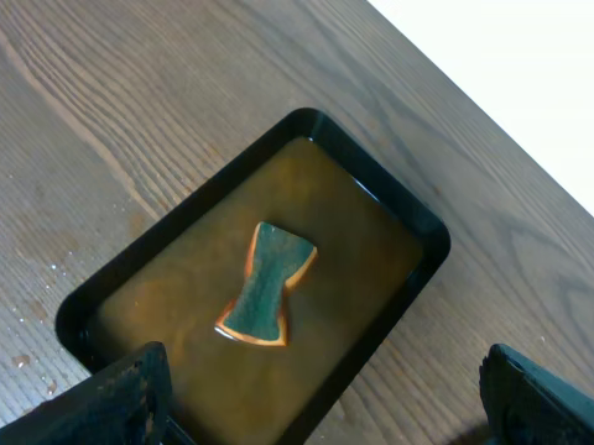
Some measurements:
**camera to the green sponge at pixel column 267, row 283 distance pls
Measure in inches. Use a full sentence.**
The distance between the lens and the green sponge at pixel column 267, row 283 is 13 in.

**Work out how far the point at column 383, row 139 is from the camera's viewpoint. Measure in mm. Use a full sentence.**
The point at column 383, row 139 sits 416 mm from the camera.

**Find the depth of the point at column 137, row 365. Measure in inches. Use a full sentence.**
Seen from the camera, the point at column 137, row 365 lies at a depth of 3 in.

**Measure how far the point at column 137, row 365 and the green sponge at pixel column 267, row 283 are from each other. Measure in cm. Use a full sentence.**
A string stretched from the point at column 137, row 365 to the green sponge at pixel column 267, row 283 would measure 23 cm.

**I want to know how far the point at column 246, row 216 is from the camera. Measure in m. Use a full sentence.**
The camera is separated from the point at column 246, row 216 by 0.36 m.

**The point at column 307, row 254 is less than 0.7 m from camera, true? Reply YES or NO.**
YES.

